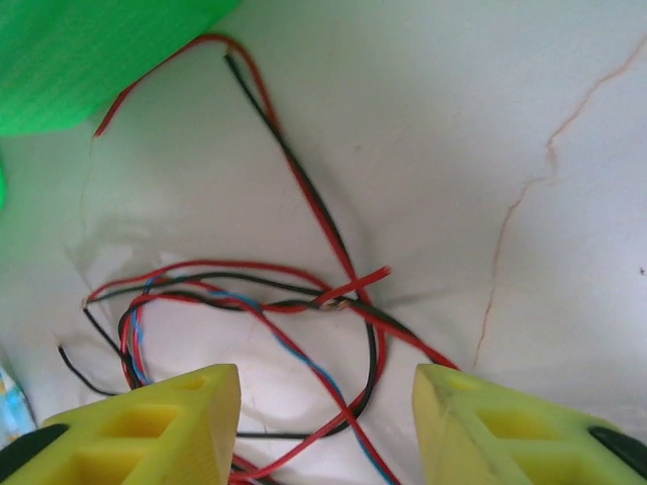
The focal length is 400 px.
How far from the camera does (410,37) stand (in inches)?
5.81

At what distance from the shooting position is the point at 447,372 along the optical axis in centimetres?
8.5

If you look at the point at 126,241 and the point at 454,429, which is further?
the point at 126,241

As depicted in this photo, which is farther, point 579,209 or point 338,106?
point 338,106

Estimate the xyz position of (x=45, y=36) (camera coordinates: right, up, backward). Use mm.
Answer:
(-97, 73, -139)

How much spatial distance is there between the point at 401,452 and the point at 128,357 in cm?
19.0

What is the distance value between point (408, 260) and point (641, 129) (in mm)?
85

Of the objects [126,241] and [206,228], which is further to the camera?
[126,241]

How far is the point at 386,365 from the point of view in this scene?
17.2 centimetres

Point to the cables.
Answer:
(344, 293)

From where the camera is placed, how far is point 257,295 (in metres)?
0.204

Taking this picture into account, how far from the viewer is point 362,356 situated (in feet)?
0.583

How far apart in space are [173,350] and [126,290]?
1.97 inches

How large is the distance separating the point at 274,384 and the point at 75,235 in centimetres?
19.0

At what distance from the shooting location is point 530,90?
131 mm

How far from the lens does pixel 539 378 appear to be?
0.142 meters

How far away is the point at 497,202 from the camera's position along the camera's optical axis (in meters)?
0.141

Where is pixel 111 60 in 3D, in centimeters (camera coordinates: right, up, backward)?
(-9.2, 8.0, -17.3)
